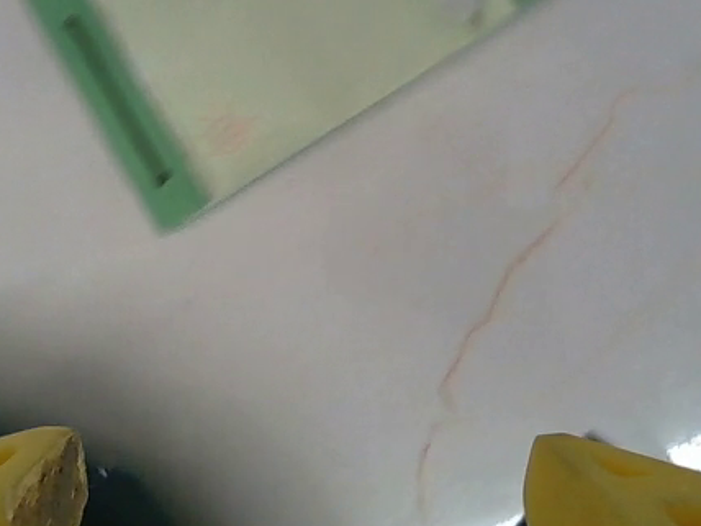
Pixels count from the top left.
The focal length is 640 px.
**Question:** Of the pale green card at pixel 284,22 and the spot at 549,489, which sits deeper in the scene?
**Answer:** The pale green card at pixel 284,22

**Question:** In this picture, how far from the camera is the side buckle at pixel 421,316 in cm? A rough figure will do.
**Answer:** Side buckle not visible

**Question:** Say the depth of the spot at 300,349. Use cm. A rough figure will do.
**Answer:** 22 centimetres

